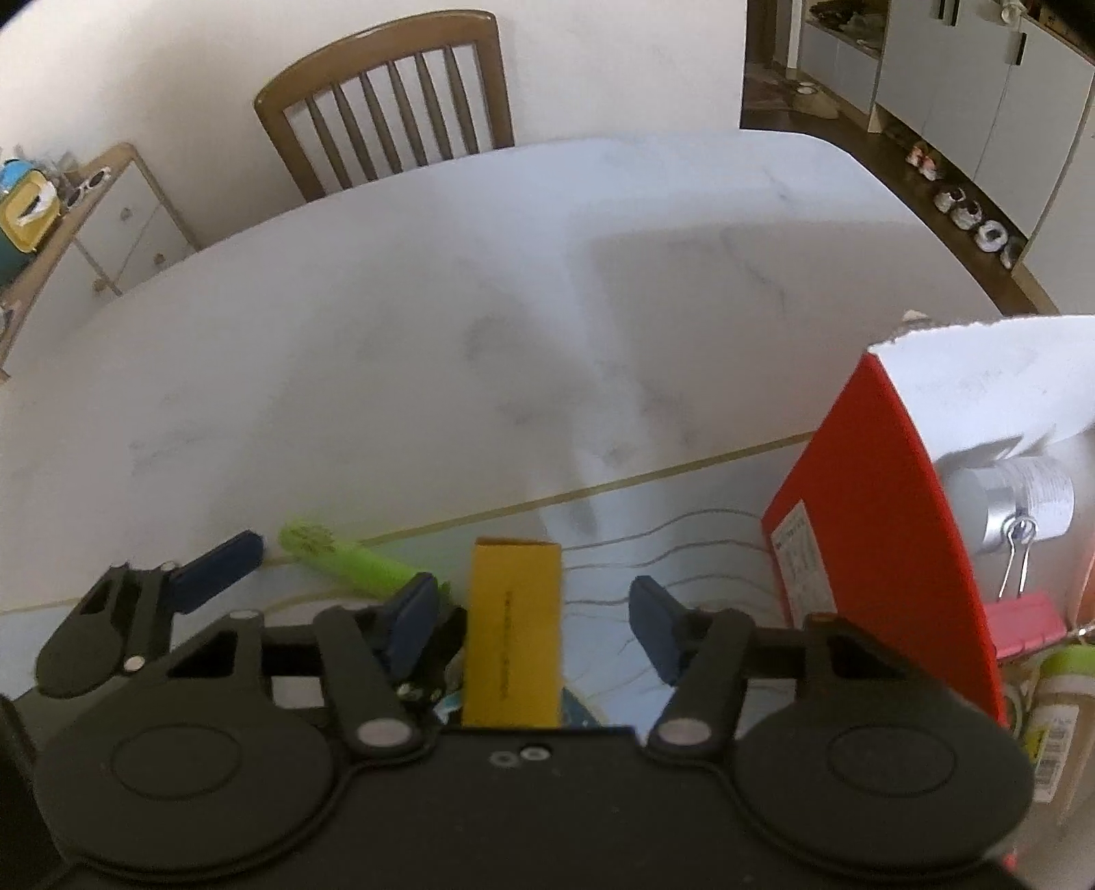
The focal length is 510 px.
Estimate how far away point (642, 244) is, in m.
0.274
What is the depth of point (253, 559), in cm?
20.2
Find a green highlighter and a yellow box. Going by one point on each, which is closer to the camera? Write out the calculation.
Green highlighter: at (378, 576), depth ≈ 19.1 cm
Yellow box: at (514, 610), depth ≈ 16.1 cm
Compare the depths: 16.1 < 19.1
Closer to the camera: yellow box
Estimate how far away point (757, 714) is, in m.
0.157
